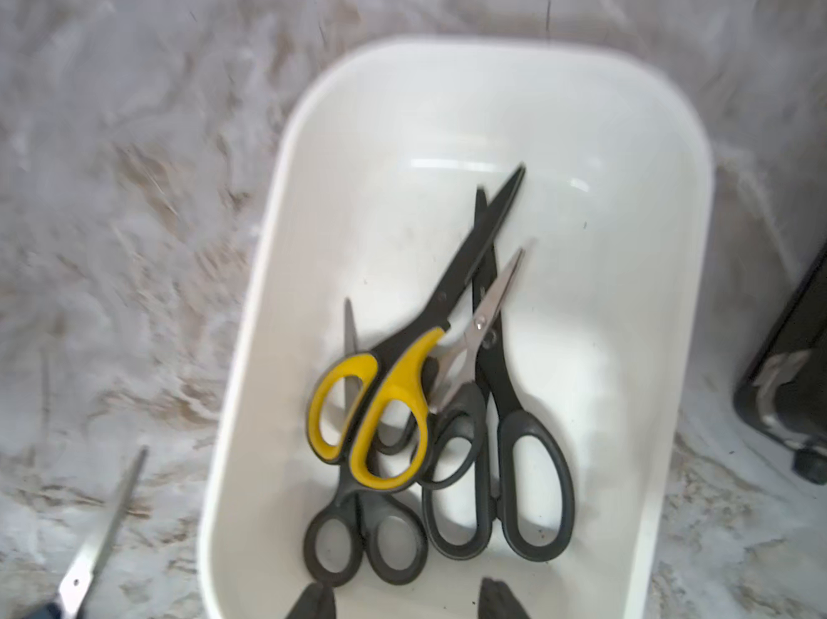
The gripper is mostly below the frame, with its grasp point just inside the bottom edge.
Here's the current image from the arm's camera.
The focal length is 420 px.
1. Hey, is the hand aimed at the black-bladed scissors located at <461, 422> to within about 2 centimetres? Return a boolean.
False
